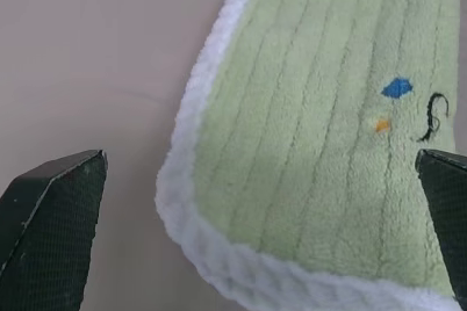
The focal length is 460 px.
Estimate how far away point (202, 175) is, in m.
0.160
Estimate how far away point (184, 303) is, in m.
0.148
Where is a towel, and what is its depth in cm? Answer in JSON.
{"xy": [292, 202], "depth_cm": 15.1}
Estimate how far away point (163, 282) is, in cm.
15.1
